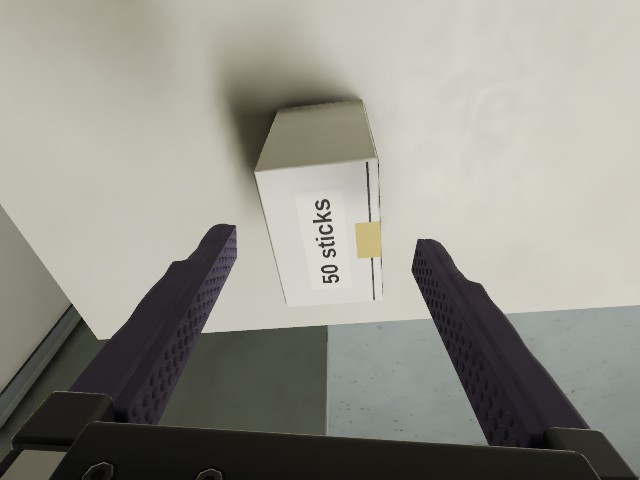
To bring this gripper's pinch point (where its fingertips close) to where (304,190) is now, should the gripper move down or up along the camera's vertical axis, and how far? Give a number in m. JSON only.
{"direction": "up", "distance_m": 0.032}

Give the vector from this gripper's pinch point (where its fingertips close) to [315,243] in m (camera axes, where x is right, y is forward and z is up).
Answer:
(-0.006, 0.066, 0.001)

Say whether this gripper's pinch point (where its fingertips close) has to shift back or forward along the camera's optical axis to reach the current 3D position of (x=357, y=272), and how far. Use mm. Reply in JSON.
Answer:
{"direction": "forward", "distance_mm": 80}

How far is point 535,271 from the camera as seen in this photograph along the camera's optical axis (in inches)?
15.70

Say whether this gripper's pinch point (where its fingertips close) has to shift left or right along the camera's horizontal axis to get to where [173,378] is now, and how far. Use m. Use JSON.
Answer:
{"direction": "left", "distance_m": 0.041}

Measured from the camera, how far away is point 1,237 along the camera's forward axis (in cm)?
105.5

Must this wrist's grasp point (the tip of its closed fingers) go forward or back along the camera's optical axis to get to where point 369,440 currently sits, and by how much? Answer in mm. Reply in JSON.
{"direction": "back", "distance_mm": 109}

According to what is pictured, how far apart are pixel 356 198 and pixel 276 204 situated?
0.156 feet

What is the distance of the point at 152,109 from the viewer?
307 mm

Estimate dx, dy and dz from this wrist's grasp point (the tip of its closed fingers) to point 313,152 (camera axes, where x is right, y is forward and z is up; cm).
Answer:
(-0.7, 5.0, 5.6)

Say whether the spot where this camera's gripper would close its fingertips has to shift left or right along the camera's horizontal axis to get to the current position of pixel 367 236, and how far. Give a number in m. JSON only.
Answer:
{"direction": "right", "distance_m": 0.027}

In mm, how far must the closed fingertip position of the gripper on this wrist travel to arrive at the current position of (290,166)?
61

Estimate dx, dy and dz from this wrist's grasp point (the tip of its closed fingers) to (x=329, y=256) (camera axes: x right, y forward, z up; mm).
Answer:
(4, 72, -7)

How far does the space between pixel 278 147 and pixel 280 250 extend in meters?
0.066

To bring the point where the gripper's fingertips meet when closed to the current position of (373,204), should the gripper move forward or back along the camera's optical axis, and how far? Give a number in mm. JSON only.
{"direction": "forward", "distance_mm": 49}

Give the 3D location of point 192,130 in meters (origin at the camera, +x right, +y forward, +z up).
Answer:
(-0.110, 0.317, 0.095)

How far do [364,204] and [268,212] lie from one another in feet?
0.190

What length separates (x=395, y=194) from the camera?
1.142 feet

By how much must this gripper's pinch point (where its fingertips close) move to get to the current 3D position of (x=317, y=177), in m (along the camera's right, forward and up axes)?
(-0.004, 0.040, 0.039)

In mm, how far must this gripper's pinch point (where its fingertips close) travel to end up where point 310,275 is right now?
85
